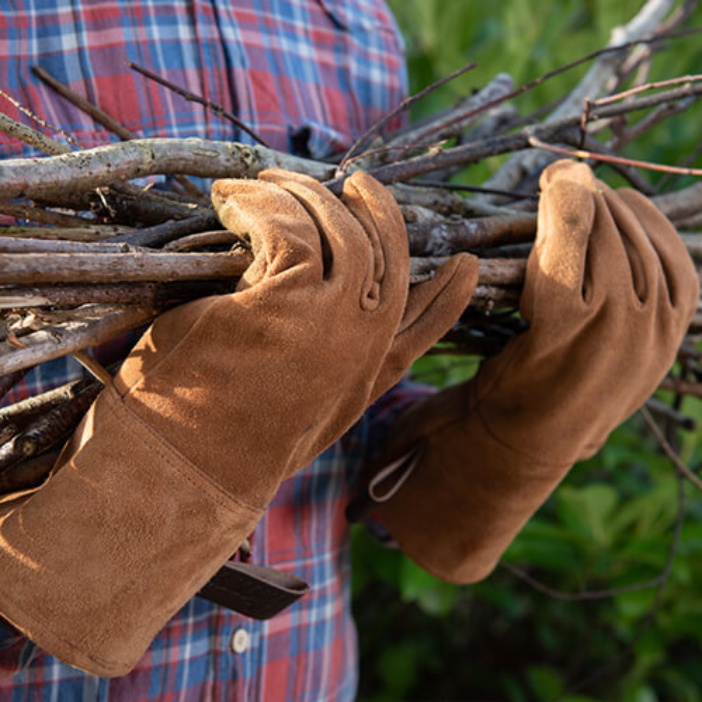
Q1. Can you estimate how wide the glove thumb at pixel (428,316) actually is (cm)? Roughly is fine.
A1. 3 cm

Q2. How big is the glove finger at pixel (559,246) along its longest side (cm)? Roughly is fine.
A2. 10 cm

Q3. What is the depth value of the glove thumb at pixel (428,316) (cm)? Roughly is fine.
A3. 77 cm

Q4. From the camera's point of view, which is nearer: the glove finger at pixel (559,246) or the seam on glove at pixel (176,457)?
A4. the seam on glove

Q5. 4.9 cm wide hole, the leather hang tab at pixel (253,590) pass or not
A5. yes

